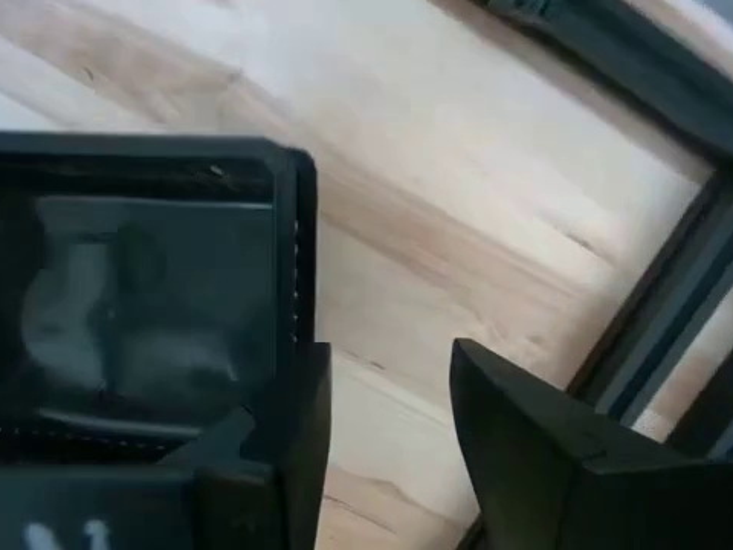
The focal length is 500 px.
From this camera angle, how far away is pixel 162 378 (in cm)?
19.8

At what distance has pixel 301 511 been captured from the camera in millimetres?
75

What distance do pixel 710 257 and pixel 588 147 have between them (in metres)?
0.066

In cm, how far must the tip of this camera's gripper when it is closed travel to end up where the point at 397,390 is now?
11.0

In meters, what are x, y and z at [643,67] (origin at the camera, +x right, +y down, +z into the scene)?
(0.104, -0.078, 0.190)

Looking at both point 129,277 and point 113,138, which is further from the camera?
point 129,277

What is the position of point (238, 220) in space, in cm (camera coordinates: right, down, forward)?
(-4.9, -2.1, 19.0)

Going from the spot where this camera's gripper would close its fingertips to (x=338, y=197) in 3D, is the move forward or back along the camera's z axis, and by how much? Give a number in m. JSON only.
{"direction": "forward", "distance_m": 0.091}

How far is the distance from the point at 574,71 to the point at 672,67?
0.034 metres

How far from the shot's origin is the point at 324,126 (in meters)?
0.195

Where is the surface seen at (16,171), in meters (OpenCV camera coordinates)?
(-0.128, -0.038, 0.174)

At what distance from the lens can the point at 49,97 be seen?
7.11 inches

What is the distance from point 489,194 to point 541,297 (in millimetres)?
50

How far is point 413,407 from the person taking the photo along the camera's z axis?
217 mm

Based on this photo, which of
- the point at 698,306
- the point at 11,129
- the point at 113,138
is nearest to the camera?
the point at 113,138

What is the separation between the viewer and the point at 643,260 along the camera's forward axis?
21.9 centimetres

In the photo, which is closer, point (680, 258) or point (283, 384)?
point (283, 384)

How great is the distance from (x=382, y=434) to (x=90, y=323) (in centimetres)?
13.0

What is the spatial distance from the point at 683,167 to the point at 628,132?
0.028m

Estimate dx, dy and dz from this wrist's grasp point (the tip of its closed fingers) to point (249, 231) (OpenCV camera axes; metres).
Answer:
(-0.051, -0.036, 0.081)

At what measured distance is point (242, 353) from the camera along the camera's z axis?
7.81 inches

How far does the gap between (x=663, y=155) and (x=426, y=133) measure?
10.0 centimetres

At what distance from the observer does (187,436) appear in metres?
0.202

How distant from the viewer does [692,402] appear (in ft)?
0.742

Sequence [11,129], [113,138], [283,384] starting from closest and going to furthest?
1. [283,384]
2. [113,138]
3. [11,129]

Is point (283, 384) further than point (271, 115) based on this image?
No

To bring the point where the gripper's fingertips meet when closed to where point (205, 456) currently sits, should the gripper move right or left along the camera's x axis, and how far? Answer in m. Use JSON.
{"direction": "left", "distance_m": 0.024}
